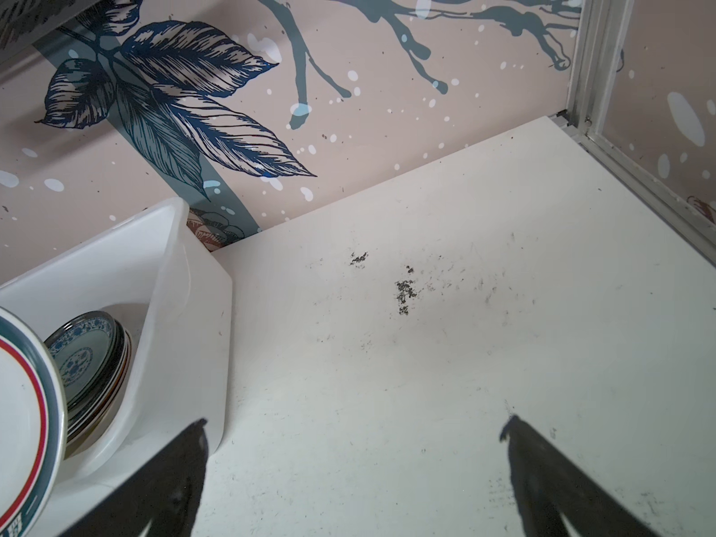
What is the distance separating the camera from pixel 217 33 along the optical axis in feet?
1.205

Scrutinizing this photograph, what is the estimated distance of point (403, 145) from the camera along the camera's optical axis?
49.5 cm

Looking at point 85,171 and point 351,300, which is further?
point 85,171

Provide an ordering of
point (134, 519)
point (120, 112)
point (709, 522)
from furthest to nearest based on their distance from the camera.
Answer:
point (120, 112) → point (709, 522) → point (134, 519)

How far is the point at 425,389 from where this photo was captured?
1.010 feet

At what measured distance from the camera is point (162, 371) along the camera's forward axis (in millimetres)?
280

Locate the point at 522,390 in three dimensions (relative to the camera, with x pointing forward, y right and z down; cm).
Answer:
(27.8, 15.2, 10.5)

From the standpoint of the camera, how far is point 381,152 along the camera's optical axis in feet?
1.638

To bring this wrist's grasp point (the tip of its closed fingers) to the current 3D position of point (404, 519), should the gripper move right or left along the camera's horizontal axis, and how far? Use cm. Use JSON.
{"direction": "right", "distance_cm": 4.0}

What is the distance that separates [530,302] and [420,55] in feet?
1.087

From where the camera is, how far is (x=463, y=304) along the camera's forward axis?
344 millimetres

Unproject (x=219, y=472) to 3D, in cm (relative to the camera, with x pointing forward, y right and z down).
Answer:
(33.4, -15.3, 21.0)

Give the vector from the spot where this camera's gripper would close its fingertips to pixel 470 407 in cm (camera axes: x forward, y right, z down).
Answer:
(19.1, 10.7, 7.3)

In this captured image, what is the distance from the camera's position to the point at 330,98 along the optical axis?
17.06 inches

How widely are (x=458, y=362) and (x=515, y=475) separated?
0.231 meters

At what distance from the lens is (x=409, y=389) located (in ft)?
1.029

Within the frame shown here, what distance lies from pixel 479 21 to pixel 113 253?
1.867 feet

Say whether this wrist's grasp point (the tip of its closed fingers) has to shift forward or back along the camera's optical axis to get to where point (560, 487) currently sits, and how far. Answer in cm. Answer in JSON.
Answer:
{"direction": "back", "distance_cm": 2.5}

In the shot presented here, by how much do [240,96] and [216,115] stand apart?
4.5 cm

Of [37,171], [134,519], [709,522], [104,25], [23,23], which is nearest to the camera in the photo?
[134,519]

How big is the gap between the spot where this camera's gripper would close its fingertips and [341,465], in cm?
24.0

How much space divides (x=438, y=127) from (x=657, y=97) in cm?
26.0

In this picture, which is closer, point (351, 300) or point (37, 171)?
point (351, 300)

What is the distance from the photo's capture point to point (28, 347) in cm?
21.3

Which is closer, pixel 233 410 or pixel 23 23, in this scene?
pixel 23 23

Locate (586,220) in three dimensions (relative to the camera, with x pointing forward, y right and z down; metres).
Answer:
(0.346, 0.264, -0.052)

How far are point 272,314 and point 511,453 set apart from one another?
38.0 cm
